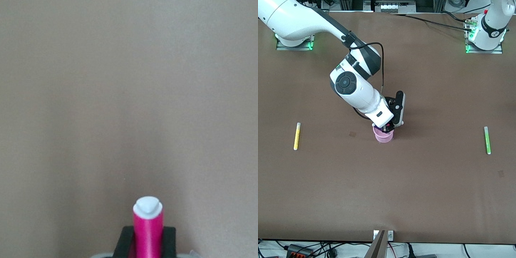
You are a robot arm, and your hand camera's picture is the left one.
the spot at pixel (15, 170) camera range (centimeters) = 33.8
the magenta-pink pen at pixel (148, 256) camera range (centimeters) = 13.9
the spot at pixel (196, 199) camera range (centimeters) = 28.5
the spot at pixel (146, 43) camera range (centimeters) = 36.6
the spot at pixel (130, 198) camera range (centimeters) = 30.0
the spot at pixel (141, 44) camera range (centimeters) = 36.7
